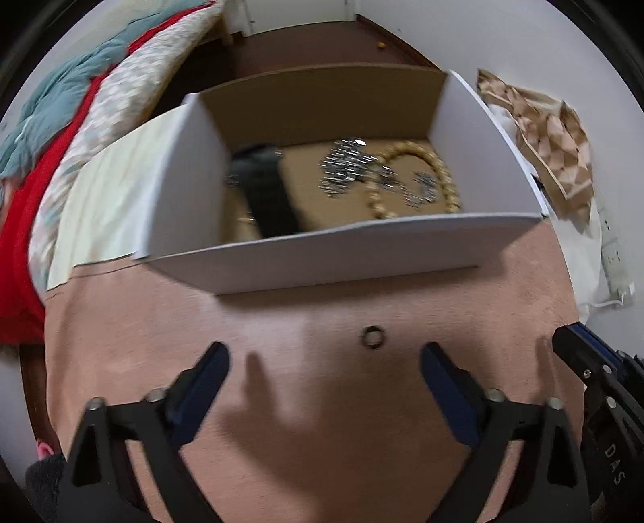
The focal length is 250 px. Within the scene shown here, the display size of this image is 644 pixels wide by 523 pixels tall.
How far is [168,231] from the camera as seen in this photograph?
99mm

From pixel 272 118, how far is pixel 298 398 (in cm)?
18.5

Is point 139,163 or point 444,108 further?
point 139,163

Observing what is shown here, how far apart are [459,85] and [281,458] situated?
0.853 feet

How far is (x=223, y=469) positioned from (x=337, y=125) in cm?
25.7

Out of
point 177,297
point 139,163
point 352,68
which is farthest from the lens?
point 139,163

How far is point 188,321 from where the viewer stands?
0.473 ft

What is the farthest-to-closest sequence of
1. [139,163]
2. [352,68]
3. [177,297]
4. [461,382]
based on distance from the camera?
1. [139,163]
2. [177,297]
3. [352,68]
4. [461,382]

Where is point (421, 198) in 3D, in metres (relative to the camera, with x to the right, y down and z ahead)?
(0.068, -0.052, 0.158)

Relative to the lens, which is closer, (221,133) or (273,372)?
(273,372)

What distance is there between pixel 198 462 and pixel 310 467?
0.078 m

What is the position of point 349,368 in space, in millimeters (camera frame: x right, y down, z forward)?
(15, 53, 132)

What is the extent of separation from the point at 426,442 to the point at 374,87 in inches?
9.05

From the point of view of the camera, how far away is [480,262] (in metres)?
0.136

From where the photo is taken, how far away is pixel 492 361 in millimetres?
125

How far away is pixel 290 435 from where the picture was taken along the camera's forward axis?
12.1 cm

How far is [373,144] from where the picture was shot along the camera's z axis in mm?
175

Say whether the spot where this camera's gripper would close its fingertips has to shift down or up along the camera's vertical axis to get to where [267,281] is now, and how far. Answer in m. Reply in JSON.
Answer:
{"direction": "up", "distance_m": 0.031}

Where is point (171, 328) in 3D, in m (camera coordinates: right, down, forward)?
(-0.105, 0.038, 0.143)

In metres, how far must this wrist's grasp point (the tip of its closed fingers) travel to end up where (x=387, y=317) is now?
0.039

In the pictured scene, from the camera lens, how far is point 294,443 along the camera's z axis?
11.9 cm

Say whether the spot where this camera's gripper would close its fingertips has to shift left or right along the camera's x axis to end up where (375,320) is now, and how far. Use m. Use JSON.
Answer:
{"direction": "right", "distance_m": 0.030}

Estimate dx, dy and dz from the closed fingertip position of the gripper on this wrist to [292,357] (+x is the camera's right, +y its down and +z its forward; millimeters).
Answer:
(-18, 13, 5)

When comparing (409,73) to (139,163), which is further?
(139,163)

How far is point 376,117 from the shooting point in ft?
0.511

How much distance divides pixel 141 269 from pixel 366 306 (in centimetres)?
17.1

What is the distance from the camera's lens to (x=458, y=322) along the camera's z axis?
134 mm
